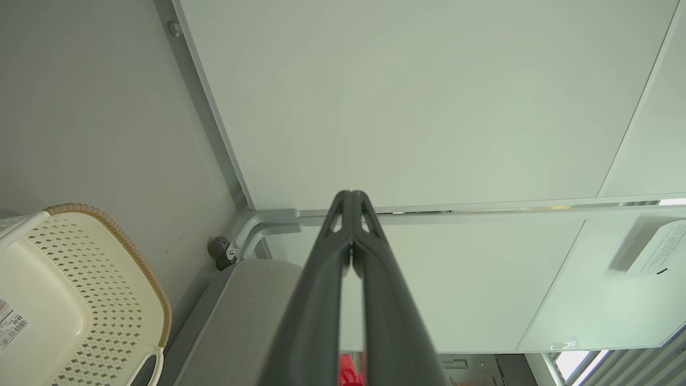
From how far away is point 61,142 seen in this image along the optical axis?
1.383 ft

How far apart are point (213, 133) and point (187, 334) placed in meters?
0.566

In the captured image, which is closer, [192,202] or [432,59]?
[432,59]

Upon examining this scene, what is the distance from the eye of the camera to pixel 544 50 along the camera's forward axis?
599mm

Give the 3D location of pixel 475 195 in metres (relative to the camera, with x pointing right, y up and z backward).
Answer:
(0.434, -0.039, -0.855)

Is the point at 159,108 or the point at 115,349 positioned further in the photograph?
the point at 159,108

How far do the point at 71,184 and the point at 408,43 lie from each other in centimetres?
73.9

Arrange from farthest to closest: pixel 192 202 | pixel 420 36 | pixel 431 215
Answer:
pixel 431 215, pixel 192 202, pixel 420 36

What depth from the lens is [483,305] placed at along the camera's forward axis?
3.909 feet

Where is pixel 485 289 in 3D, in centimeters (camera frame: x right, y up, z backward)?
(61.8, -46.3, -112.5)

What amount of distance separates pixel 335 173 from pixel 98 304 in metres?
0.623

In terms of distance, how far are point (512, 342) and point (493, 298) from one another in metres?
0.465

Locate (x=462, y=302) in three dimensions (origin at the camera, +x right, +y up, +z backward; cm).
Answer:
(54.4, -54.2, -118.3)

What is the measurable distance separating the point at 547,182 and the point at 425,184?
0.376 metres

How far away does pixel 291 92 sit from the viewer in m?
0.711

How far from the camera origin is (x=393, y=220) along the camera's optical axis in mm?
939

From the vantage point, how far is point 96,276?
15.97 inches

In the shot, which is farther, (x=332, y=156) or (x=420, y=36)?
(x=332, y=156)

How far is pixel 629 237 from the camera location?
91.3 cm

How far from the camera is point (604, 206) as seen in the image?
0.853 meters

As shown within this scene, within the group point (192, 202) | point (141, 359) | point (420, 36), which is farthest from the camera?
point (192, 202)

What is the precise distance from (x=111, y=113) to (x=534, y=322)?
179.0 centimetres

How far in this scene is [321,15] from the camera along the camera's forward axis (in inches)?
23.86
